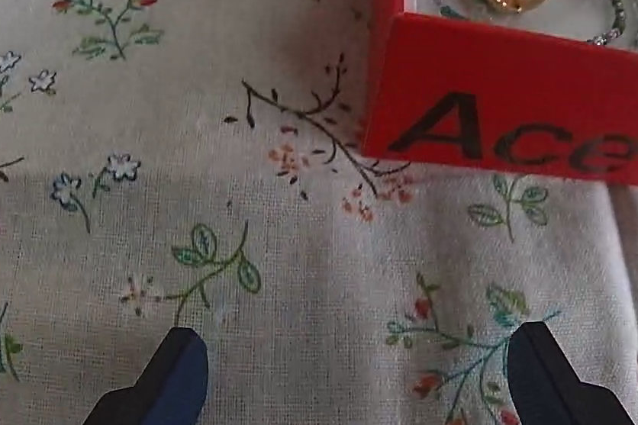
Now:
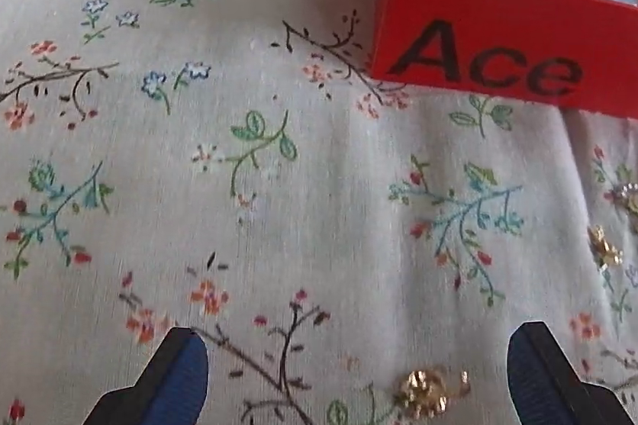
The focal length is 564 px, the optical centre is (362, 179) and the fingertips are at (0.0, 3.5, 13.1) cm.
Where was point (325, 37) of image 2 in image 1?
[301, 98]
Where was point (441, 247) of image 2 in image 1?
[454, 410]
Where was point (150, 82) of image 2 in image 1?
[62, 187]
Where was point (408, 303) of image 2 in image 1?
out of view
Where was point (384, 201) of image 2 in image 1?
[379, 344]
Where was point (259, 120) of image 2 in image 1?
[209, 236]
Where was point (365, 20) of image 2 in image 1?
[356, 68]
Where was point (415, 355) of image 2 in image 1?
out of view
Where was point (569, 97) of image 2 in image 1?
[619, 173]
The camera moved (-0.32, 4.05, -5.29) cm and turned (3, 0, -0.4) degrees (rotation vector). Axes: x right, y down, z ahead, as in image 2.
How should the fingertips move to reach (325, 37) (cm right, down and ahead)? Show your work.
In image 1: (301, 98)
Lens distortion: small
Without the rotation = (301, 98) rotated by (-3, 0, 0.4) degrees = (302, 128)
Parallax in y = 128 - 37 = 91 px
Pixels from centre = 128 - 179 = -51 px
Depth = (focal length × move down - pixels from centre × move ahead) / parallax = (564 × 4.05 - (-51) × (-5.29)) / 91 = (2284.2 - 269.79) / 91 = 2014.41 / 91 = 22.1 cm
Right of the camera = (x - centre x) × depth / focal length = (325 - 362) × 22.1 / 564 = -1.4 cm
Down from the camera = (y - centre y) × depth / focal length = (37 - 179) × 22.1 / 564 = -5.6 cm
Offset = (right, down, depth) - fingertips = (-1.4, -5.6, 22.1) - (0.0, 3.5, 13.1) = (-1.4, -9.1, 9.0) cm
Would the fingertips close on that exact spot? no
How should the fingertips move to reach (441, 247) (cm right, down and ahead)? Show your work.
In image 1: (454, 410)
Lens distortion: significant, but it mostly cancels in the depth
Without the rotation = (454, 410) rotated by (-3, 0, 0.4) degrees = (454, 446)
Parallax in y = 446 - 247 = 199 px
Pixels from centre = 446 - 179 = 267 px
Depth = (focal length × move down - pixels from centre × move ahead) / parallax = (564 × 4.05 - 267 × (-5.29)) / 199 = (2284.2 - (-1412.43)) / 199 = 3696.63 / 199 = 18.6 cm
Right of the camera = (x - centre x) × depth / focal length = (441 - 362) × 18.6 / 564 = 2.6 cm
Down from the camera = (y - centre y) × depth / focal length = (247 - 179) × 18.6 / 564 = 2.2 cm
Offset = (right, down, depth) - fingertips = (2.6, 2.2, 18.6) - (0.0, 3.5, 13.1) = (2.6, -1.3, 5.5) cm
Would the fingertips close on that exact spot? no
